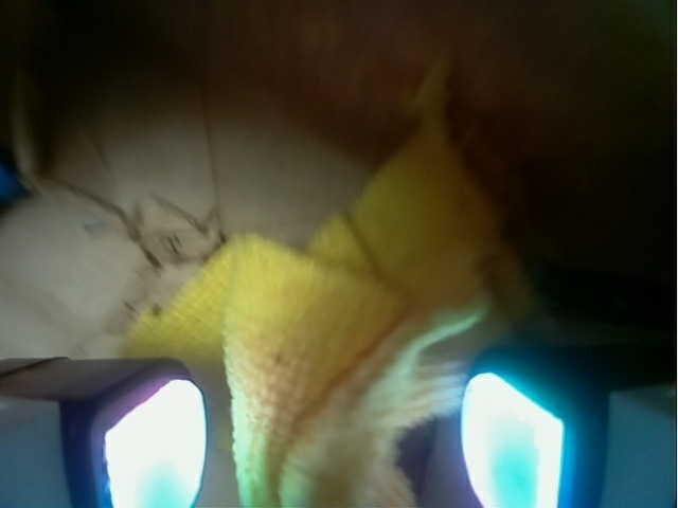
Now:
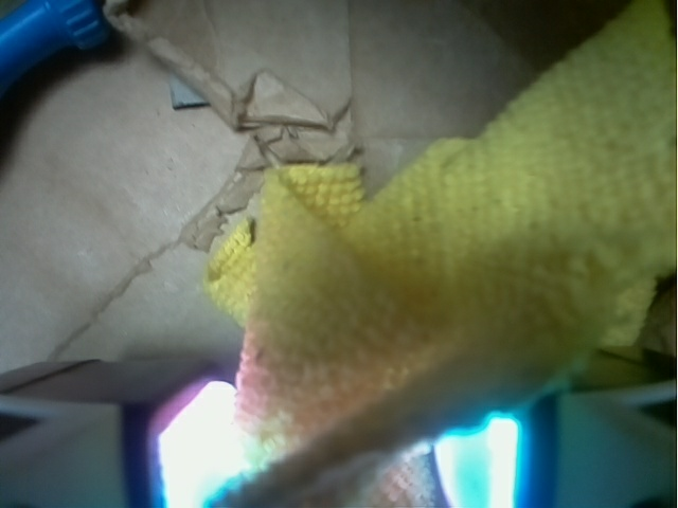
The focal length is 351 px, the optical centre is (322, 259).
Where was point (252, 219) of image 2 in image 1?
[155, 304]
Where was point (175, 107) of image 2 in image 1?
[87, 230]
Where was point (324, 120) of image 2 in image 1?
[193, 225]
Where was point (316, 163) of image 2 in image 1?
[193, 260]
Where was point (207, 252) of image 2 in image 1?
[121, 333]
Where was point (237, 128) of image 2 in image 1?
[133, 240]
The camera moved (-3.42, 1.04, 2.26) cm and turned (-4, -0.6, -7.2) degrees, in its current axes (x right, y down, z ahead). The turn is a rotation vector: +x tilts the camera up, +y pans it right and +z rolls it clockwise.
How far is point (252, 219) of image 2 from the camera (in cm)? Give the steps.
In image 1: (155, 304)
Lens distortion: small
Without the rotation = (155, 304) rotated by (4, 0.6, 7.2) degrees = (157, 258)
Disparity in x = 157 - 252 = -95 px
Pixels from centre = 157 - 322 = -165 px
Depth = (focal length × move right - pixels from centre × move ahead) / disparity = (351 × (-3.42) - (-165) × 2.26) / (-95) = (-1200.42 - (-372.9)) / (-95) = -827.52 / (-95) = 8.7 cm
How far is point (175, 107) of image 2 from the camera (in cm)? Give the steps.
In image 1: (87, 230)
Lens distortion: too large to triangulate
Depth ≈ 8.0 cm
